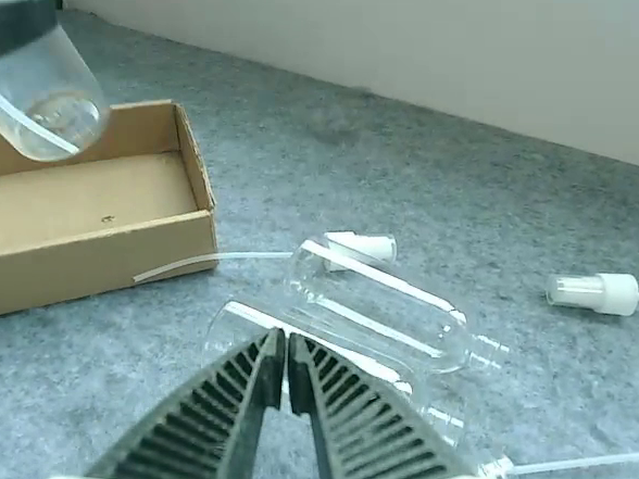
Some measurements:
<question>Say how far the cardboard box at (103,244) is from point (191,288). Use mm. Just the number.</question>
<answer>52</answer>
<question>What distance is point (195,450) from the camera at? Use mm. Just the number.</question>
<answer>86</answer>
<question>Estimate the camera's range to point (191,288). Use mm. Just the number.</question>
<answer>273</answer>
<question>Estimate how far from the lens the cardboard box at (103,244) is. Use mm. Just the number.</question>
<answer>244</answer>
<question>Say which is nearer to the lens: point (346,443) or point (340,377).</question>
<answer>point (346,443)</answer>
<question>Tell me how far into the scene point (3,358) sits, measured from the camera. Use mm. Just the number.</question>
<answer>233</answer>
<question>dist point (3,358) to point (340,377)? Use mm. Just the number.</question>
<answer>199</answer>
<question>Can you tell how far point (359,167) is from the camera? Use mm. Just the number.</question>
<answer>378</answer>
